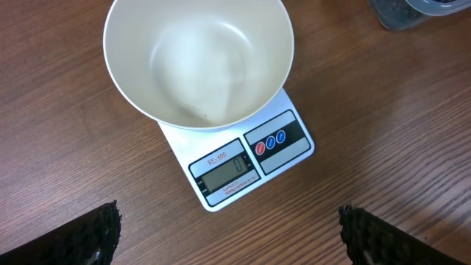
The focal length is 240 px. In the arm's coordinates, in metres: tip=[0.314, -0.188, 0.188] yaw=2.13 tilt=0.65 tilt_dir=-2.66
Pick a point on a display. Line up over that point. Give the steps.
Display: at (232, 168)
Going straight down, the gripper lands at: (225, 192)
Error right in the image ≈ 0.008 m
Error up in the image ≈ 0.027 m
Image right, in the arm's axes = (cos(yaw), sin(yaw)) = (cos(2.13), sin(2.13)) = (-0.531, 0.848)
Image up, in the arm's axes = (-sin(yaw), cos(yaw)) = (-0.848, -0.531)
Move = error right × image right + error up × image up = 0.008 × (-0.531, 0.848) + 0.027 × (-0.848, -0.531) = (-0.027, -0.008) m
Target = tip + move = (0.314, -0.188) + (-0.027, -0.008) = (0.287, -0.196) m
Distance to move = √((-0.027)² + (-0.008)²) = 0.028 m
Lined up to begin with (within 0.02 m)? 0.028 ≥ 0.02, so no
